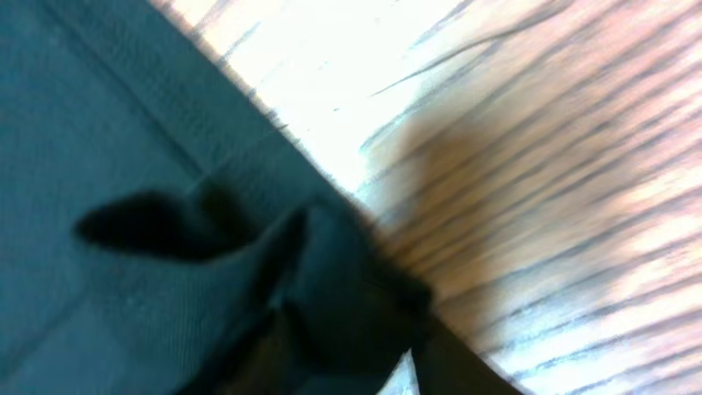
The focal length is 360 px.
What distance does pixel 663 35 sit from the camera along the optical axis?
81 mm

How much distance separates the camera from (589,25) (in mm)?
84

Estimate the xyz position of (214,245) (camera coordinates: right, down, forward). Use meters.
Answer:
(-0.039, 0.014, 0.104)

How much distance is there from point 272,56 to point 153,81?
34mm

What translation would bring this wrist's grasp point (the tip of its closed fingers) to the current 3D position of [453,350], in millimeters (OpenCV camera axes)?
(20, -5, -27)

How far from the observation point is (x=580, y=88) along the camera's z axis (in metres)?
0.09

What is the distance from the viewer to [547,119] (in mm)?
88

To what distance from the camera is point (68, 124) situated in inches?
4.16

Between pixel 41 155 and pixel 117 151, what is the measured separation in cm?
2.8

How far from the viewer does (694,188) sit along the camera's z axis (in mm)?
85

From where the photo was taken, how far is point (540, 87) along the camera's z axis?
8.8cm

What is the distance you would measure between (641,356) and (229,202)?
11.9 centimetres

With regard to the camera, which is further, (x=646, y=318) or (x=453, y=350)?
(x=646, y=318)

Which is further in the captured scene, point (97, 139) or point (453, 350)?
point (97, 139)

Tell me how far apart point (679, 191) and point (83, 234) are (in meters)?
0.17

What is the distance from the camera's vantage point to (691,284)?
8.8 cm

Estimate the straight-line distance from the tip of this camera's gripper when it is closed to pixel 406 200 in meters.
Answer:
0.04

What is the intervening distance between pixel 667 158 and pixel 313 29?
0.09 m

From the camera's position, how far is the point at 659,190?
86 mm

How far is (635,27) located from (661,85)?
1.5cm

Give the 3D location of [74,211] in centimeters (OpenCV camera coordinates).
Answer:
(-8.6, 0.5, 11.1)

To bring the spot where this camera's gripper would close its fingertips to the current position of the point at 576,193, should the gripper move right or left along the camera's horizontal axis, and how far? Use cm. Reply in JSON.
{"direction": "right", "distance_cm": 5.8}

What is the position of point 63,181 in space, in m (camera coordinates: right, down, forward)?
(-0.089, -0.005, 0.110)
